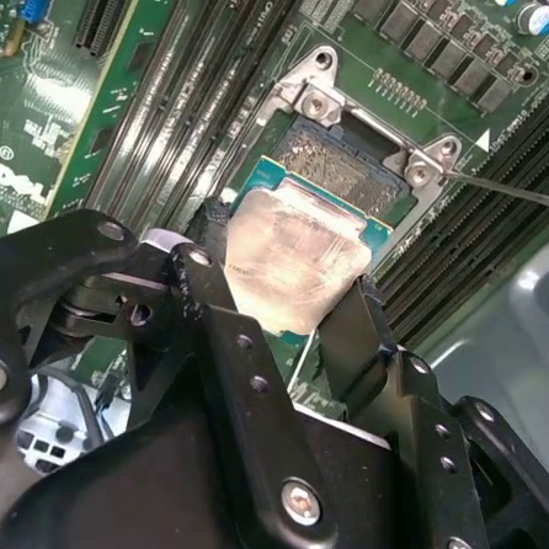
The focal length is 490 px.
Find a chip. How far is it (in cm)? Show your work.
Position in the image: (298, 252)
Opposite edges: (230, 216), (346, 289)
Apparent span = √((346 − 230)² + (289 − 216)²) = 137 px
Physical span ≈ 4.1 cm
Distance = focal length × physical span ÷ apparent span = 490 × 4.1 ÷ 137 = 14.7 cm
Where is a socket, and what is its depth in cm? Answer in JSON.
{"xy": [341, 158], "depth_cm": 17.7}
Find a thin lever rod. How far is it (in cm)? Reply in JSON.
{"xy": [537, 196], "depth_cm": 13.7}
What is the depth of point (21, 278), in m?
0.079
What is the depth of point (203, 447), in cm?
7.1
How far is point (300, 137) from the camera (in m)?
0.173
